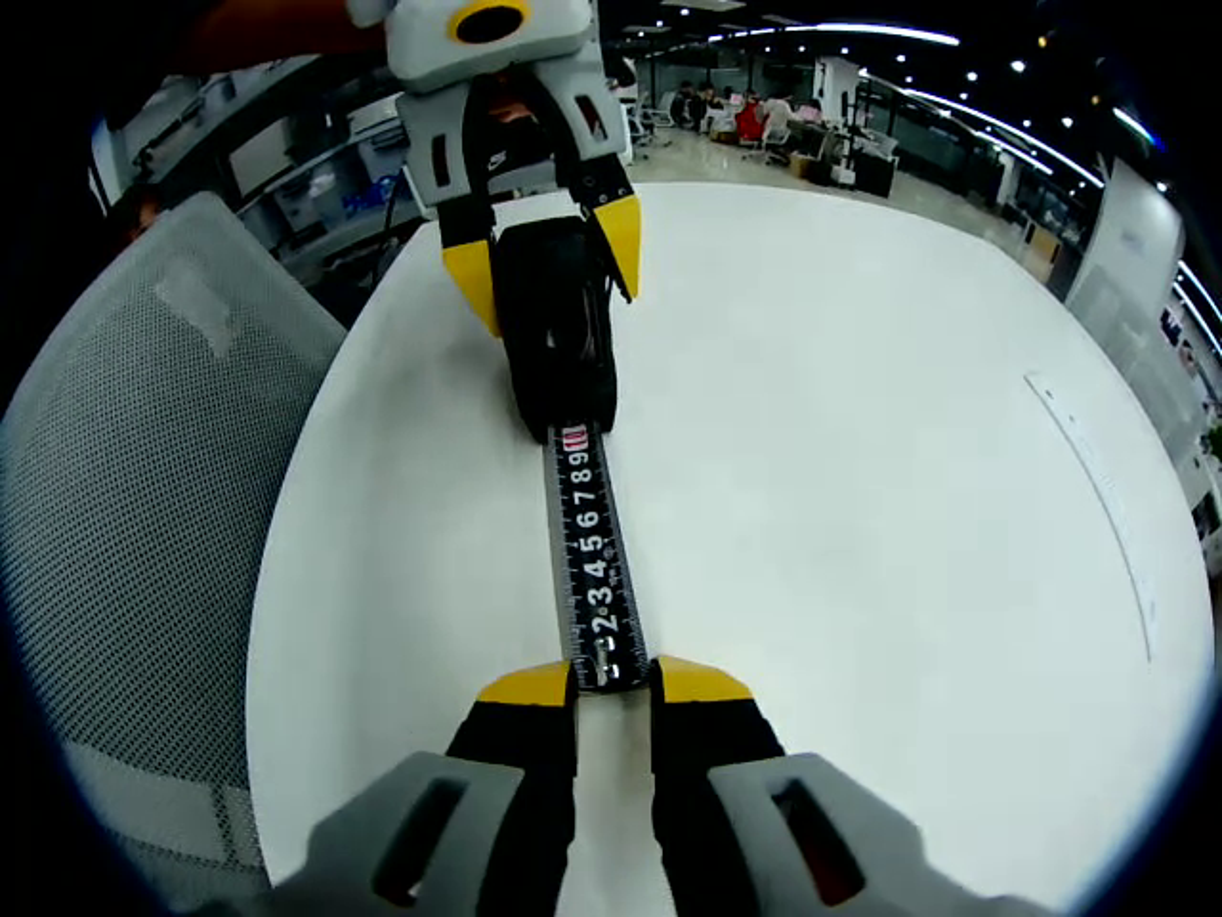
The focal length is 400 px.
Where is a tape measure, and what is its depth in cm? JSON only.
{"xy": [608, 658], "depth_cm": 11.3}
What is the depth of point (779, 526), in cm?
15.5
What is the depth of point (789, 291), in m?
0.267
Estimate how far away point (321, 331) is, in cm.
25.3
